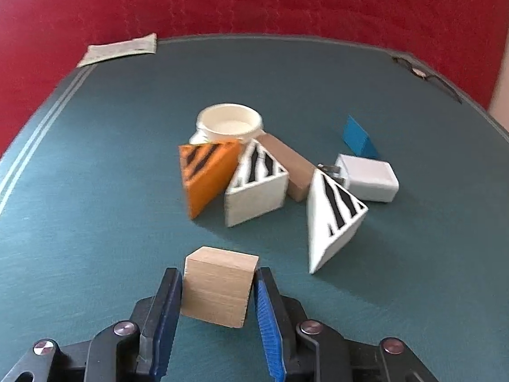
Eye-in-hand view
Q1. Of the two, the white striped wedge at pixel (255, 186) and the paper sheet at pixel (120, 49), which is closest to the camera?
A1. white striped wedge

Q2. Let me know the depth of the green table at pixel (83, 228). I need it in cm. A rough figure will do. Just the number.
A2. 18

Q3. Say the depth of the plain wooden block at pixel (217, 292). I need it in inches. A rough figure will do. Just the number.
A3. 5

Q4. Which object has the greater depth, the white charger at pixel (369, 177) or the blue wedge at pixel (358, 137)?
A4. blue wedge

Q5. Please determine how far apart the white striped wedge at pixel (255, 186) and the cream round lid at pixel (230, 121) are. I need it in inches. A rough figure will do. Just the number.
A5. 3

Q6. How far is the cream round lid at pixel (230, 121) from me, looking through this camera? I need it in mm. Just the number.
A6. 224

